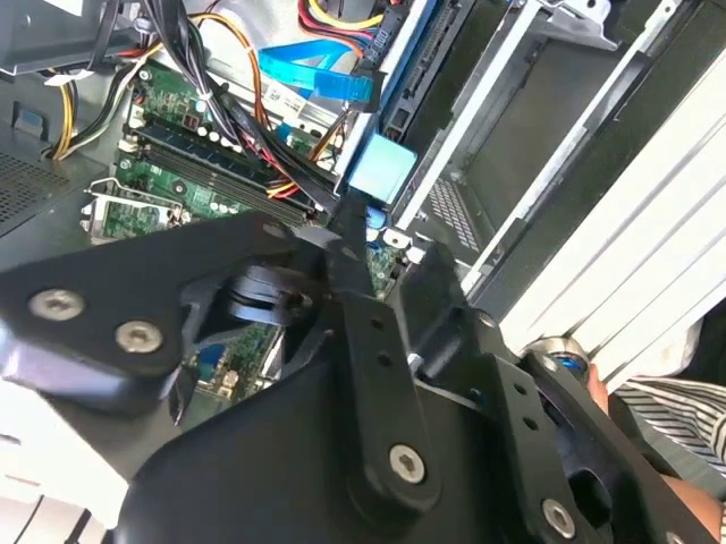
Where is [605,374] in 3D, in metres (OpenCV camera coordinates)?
(0.264, 0.113, 0.482)

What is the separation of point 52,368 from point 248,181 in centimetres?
29.2

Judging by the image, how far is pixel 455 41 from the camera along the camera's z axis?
0.180 meters

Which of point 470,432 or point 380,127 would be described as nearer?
point 470,432

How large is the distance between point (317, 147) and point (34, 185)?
194mm

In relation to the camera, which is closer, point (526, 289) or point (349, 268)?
point (349, 268)

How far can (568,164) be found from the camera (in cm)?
18.7

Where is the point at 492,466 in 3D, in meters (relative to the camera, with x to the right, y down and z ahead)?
(0.023, 0.034, 0.077)

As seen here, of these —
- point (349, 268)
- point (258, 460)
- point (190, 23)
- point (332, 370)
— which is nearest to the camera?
point (258, 460)

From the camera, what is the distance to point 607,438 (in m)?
0.096

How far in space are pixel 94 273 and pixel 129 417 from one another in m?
0.024

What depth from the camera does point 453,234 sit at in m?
0.255

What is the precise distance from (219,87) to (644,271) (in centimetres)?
39.3

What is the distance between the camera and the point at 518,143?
0.919ft

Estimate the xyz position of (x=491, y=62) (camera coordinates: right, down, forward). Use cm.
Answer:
(5.3, -8.4, 18.2)

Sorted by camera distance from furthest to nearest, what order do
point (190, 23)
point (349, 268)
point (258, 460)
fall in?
point (190, 23), point (349, 268), point (258, 460)

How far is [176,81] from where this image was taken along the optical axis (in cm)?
31.7

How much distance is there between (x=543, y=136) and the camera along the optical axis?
9.79 inches

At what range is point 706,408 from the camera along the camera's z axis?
65.7cm

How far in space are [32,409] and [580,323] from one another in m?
0.469

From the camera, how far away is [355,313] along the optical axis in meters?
0.089

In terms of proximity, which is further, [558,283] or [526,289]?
[558,283]

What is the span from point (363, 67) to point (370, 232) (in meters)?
0.080
